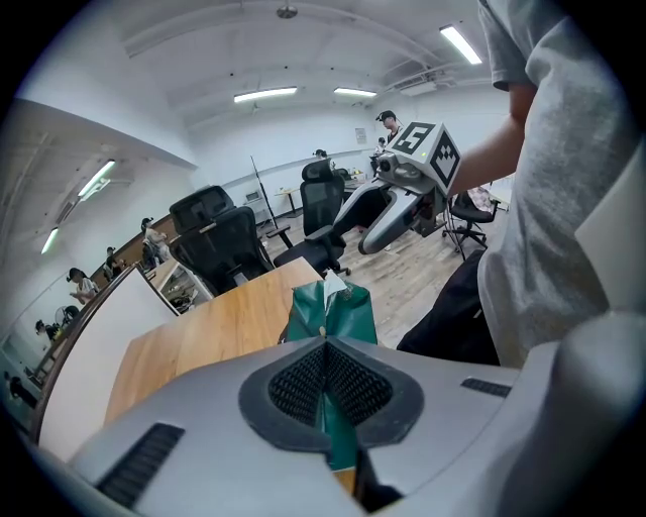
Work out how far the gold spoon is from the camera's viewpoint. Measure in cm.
This photo doesn't show any gold spoon.

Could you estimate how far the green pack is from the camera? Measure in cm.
The green pack sits 12.7 centimetres from the camera.

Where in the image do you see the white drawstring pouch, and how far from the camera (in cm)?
I don't see the white drawstring pouch anywhere in the frame.

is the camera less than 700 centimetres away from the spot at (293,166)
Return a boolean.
True

